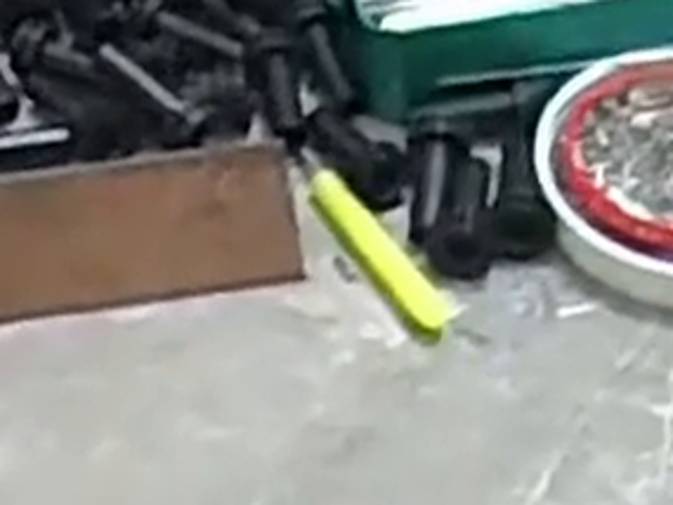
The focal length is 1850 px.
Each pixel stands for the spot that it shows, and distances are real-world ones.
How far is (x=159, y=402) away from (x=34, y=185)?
0.068 meters

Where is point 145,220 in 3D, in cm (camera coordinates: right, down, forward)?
(-5.0, -0.8, 49.0)

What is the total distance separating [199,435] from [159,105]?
105mm

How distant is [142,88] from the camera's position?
52.3cm

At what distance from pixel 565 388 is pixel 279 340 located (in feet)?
0.246

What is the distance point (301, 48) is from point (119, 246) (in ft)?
0.302

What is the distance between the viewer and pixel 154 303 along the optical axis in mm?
491

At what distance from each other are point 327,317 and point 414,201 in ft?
0.139

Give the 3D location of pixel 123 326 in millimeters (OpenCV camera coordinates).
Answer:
(-55, 19, 488)

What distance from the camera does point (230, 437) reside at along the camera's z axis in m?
0.462

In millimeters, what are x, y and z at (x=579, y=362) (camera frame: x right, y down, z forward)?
(62, 28, 472)

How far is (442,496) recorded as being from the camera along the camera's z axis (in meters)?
0.445

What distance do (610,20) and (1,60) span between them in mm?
179

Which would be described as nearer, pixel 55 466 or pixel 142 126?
pixel 55 466

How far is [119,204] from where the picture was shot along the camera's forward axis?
0.490m

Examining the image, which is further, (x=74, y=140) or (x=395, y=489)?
(x=74, y=140)

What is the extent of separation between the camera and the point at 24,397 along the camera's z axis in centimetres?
47.3

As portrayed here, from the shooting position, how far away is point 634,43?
1.752ft

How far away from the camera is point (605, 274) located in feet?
1.610

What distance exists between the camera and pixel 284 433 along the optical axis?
1.516ft
